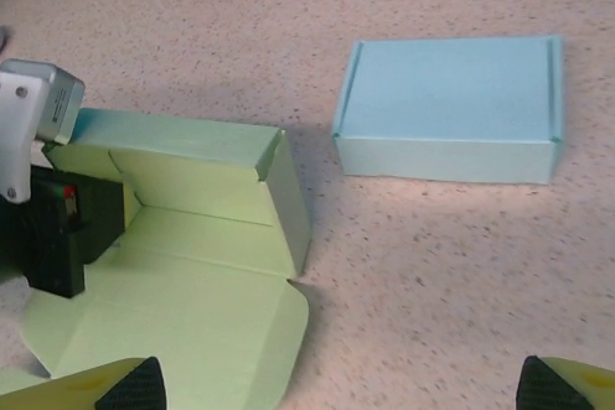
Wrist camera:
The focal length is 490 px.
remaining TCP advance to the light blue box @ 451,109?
26.2 cm
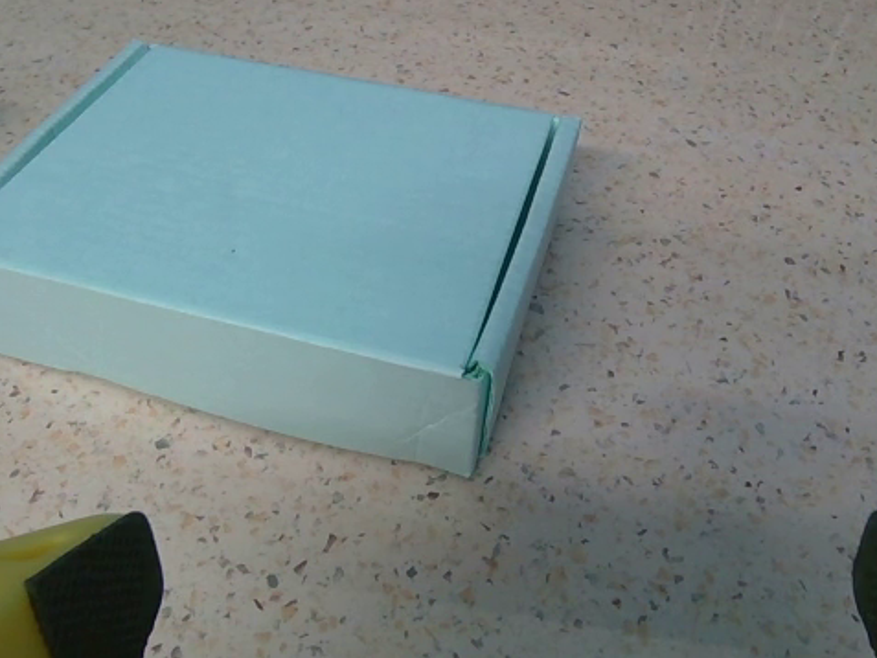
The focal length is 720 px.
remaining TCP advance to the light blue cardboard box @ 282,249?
10.0 cm
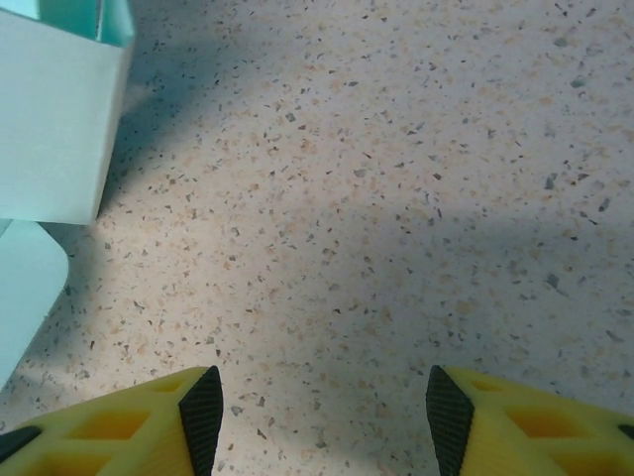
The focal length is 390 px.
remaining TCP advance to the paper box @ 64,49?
5.5 cm
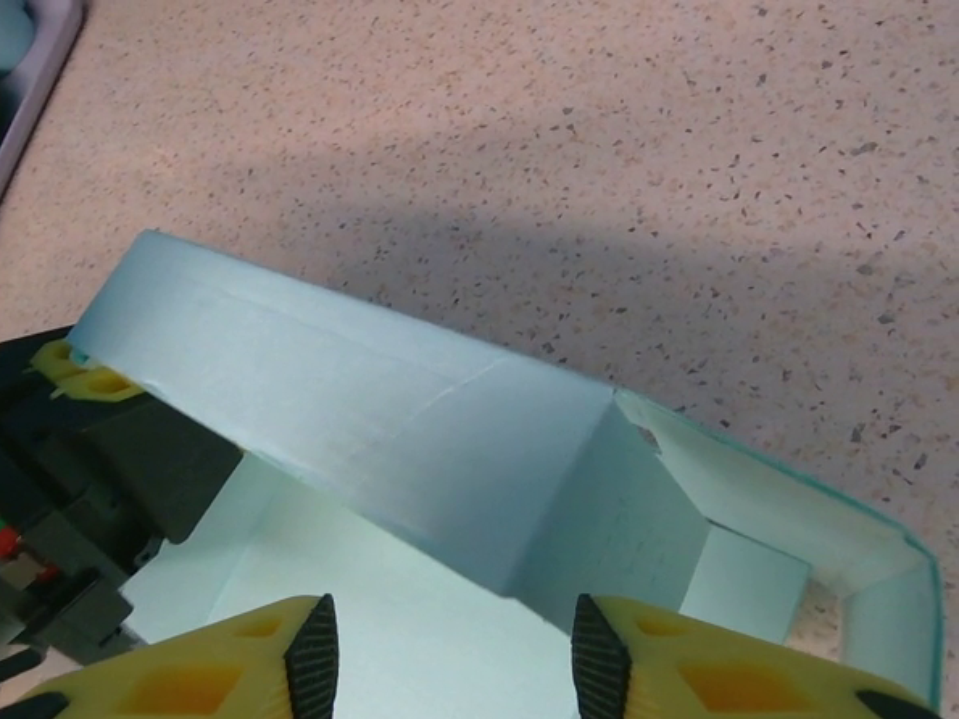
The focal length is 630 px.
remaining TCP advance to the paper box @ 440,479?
2.2 cm
